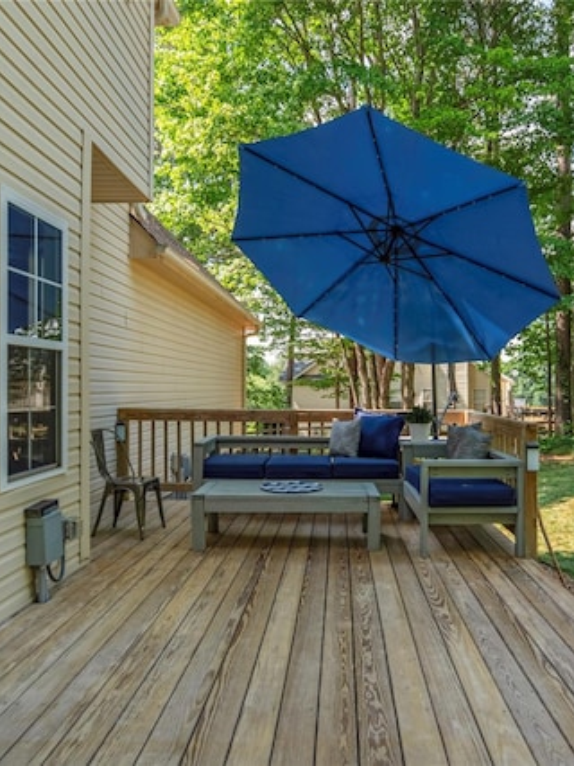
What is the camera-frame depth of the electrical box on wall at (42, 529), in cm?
336.8
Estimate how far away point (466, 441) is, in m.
5.061
